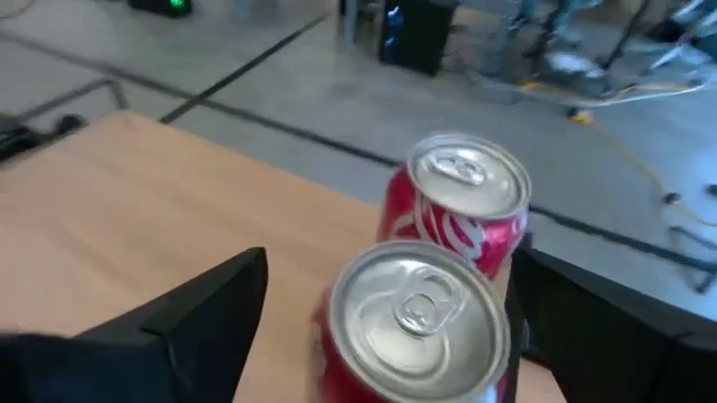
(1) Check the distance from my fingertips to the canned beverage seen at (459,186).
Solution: Distance is 5.9 cm.
